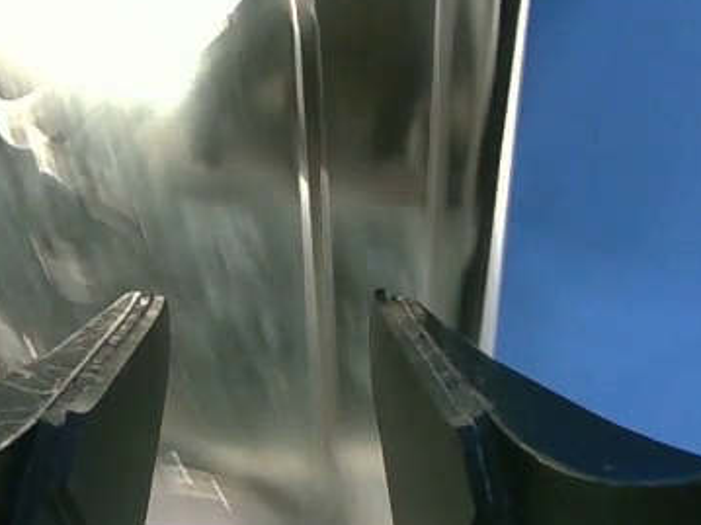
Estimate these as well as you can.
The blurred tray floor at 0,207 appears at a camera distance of 175 mm.
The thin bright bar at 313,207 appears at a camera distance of 174 mm.
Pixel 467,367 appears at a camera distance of 103 mm.
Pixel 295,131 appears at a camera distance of 162 mm.
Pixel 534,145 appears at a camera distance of 163 mm.
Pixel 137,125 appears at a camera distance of 162 mm.
